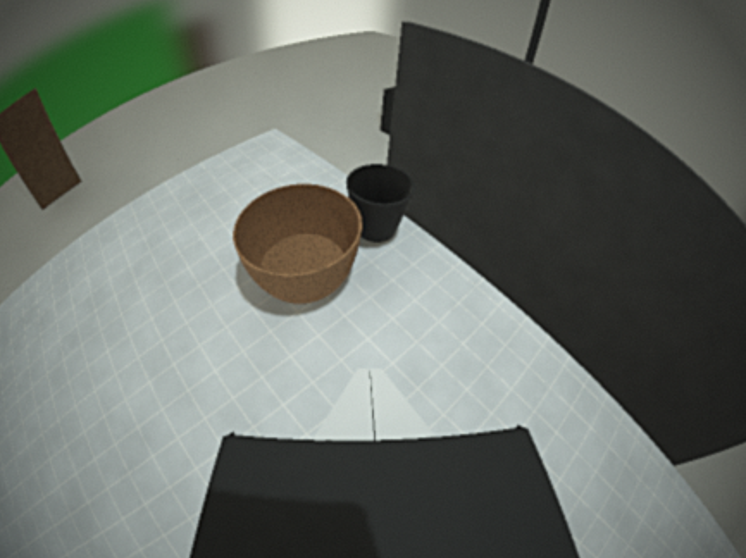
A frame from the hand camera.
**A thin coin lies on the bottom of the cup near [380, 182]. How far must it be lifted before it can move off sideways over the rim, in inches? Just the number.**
2.7

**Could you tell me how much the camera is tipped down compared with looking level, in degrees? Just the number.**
54

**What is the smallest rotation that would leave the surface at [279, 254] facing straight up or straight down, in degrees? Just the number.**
1

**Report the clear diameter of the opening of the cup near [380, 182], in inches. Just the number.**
2.9

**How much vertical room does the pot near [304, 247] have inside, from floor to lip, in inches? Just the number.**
2.7

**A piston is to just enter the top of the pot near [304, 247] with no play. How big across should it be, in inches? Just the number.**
5.1

